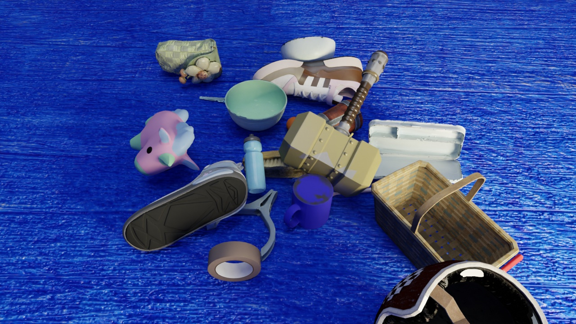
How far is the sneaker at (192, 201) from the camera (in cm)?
84.3
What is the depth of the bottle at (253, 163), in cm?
87.8
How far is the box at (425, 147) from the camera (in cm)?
90.7
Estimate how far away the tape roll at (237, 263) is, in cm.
73.8
